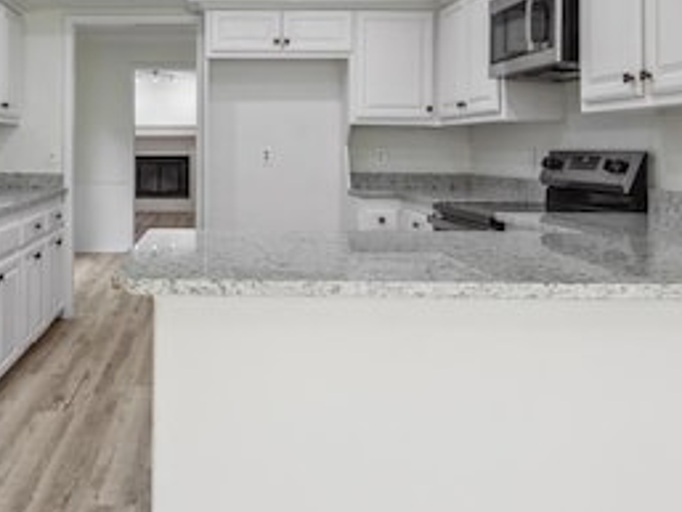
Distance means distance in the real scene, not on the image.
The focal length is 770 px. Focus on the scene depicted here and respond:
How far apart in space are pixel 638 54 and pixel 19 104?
3.78m

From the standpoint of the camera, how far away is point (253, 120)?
551 cm

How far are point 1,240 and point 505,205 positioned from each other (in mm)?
2465

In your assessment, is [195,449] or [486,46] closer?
[195,449]

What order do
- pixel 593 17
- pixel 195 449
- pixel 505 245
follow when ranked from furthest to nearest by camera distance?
pixel 593 17 > pixel 505 245 > pixel 195 449

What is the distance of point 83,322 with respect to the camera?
16.9 feet

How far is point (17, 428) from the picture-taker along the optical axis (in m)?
3.26

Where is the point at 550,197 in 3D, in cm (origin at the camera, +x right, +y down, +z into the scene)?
(94, -29, 370)

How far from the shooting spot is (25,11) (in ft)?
15.8

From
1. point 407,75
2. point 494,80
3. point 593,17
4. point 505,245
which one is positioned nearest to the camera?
point 505,245

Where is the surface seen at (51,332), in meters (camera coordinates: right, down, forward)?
(-1.85, 0.48, 4.83)

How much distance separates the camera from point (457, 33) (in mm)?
4544

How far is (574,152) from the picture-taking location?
11.8 feet

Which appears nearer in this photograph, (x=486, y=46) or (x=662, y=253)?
(x=662, y=253)

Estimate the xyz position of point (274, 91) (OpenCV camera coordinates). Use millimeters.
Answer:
(-495, -1205, 5508)

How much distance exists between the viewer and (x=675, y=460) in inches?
74.9

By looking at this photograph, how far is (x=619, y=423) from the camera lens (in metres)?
1.87

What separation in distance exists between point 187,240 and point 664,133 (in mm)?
2024

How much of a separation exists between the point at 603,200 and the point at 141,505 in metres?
2.15

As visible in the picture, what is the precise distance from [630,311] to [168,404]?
1037mm

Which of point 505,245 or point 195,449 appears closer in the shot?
point 195,449

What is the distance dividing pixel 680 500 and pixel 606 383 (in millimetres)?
312

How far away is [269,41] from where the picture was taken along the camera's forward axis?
492 cm
